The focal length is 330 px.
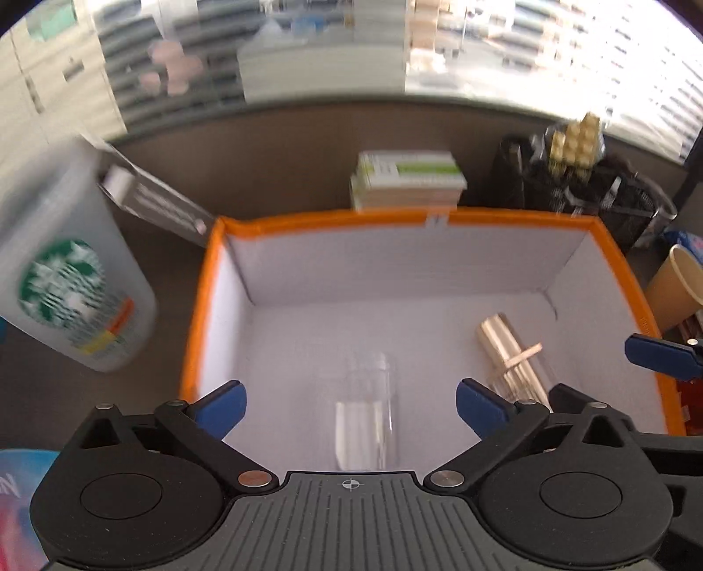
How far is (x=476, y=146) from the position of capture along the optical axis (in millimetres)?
289

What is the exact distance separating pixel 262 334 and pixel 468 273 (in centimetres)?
17.8

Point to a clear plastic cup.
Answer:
[365,409]

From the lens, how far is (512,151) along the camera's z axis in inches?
9.43

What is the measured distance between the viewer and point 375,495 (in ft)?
0.18

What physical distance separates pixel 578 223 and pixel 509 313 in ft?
0.35

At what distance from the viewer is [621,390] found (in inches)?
7.12

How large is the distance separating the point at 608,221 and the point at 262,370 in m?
0.35

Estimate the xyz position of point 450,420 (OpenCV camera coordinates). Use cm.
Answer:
(7.3, 8.9, 23.0)

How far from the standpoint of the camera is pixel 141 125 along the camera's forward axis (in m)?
0.23

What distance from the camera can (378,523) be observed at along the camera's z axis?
4.8 centimetres

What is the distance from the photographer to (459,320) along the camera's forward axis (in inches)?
10.84

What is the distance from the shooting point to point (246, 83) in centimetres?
22.7

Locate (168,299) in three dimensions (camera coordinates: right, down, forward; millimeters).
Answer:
(-183, -4, 289)

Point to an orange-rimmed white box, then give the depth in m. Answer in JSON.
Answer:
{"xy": [440, 218], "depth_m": 0.204}

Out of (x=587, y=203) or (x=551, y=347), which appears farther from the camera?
(x=551, y=347)

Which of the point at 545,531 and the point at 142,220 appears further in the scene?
the point at 142,220

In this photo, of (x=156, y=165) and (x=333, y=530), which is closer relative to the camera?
(x=333, y=530)

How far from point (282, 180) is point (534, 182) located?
0.785 ft
